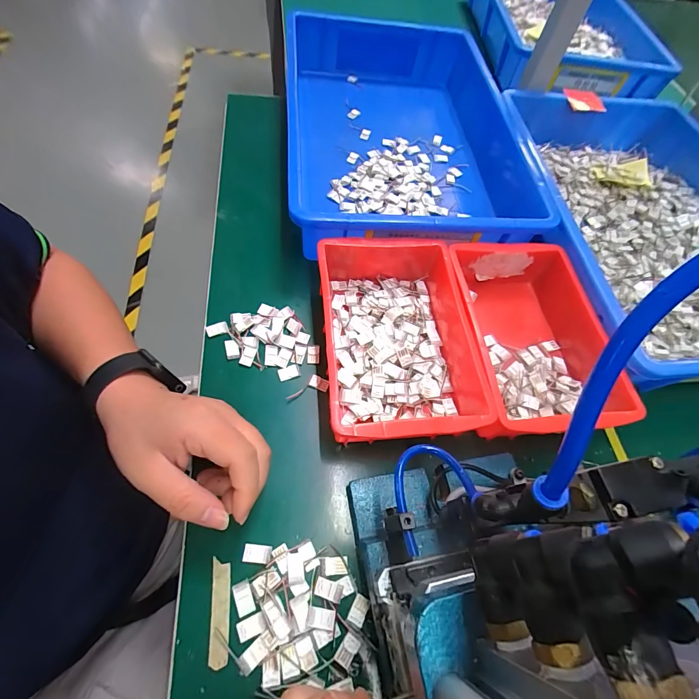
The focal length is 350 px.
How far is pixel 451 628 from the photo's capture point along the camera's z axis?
0.118 metres

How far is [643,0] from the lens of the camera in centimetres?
75.0

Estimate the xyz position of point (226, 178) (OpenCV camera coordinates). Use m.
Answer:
(-0.153, -0.212, 0.439)

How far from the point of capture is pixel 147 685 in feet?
1.172

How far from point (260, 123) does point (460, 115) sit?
1.011ft

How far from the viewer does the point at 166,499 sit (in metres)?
0.223

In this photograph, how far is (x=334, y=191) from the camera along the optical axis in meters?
0.431

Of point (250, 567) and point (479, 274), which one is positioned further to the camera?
point (479, 274)

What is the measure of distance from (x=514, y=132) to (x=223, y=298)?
0.435 meters

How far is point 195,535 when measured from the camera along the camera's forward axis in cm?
26.5

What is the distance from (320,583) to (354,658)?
50 mm

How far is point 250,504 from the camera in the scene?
232 mm

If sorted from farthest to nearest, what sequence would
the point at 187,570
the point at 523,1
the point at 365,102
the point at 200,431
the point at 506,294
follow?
the point at 523,1, the point at 365,102, the point at 506,294, the point at 187,570, the point at 200,431

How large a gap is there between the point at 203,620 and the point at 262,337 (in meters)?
0.224

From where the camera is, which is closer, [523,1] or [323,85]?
[323,85]

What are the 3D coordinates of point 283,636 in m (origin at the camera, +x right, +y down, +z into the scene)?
(-0.045, 0.197, 0.242)

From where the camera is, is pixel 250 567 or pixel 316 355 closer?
pixel 250 567

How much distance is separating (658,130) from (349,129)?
1.373 feet

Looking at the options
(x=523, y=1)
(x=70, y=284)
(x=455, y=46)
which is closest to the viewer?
(x=70, y=284)

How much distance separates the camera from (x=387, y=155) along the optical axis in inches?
18.30

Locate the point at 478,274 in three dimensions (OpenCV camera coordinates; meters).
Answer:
(0.140, -0.082, 0.384)

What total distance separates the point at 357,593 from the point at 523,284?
35.3 centimetres

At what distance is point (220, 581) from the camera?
0.841 ft
